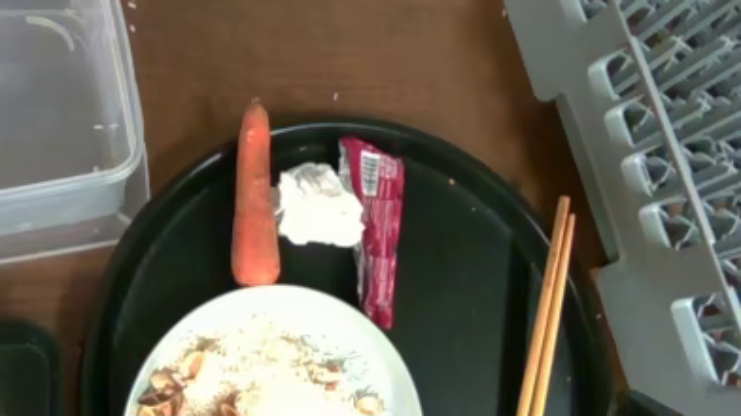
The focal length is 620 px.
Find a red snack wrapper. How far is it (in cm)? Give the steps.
Position in the image: (371, 171)
Endpoints: (371, 146), (371, 318)
Size in the image = 318 - 146 = 172 px
Real size: about 12.6 cm
Depth = focal length * real size / size in the image = 620 * 12.6 / 172 = 45.4 cm
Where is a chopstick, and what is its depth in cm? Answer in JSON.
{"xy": [568, 237], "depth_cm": 46.4}
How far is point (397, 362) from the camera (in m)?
0.401
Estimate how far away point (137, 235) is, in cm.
38.4
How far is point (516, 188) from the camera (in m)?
0.503
